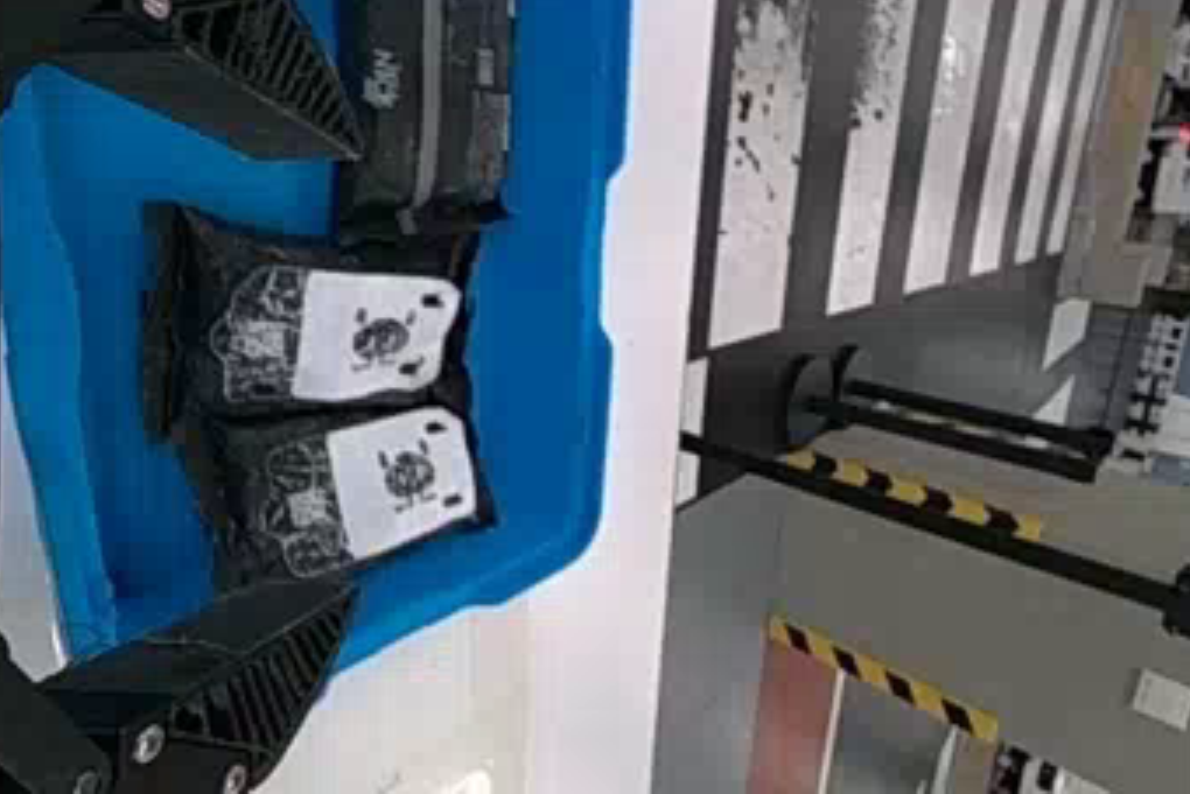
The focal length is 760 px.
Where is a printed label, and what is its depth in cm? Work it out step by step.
Pixel: (400, 459)
Edge pixels: (336, 498), (469, 465)
Size in the image = sqrt((469 - 336)^2 + (498 - 465)^2) = 137 px
Actual size ≈ 6.3 cm
Depth = focal length * actual size / size in the image = 760 * 6.3 / 137 = 34.9 cm
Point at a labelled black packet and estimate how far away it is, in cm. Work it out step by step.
Pixel: (327, 487)
Edge pixels: (200, 505), (477, 463)
Size in the image = sqrt((477 - 200)^2 + (505 - 463)^2) = 280 px
Actual size ≈ 11.8 cm
Depth = focal length * actual size / size in the image = 760 * 11.8 / 280 = 32.0 cm
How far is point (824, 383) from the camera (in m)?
2.651
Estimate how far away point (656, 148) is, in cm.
49.9
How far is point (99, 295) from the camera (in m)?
0.263
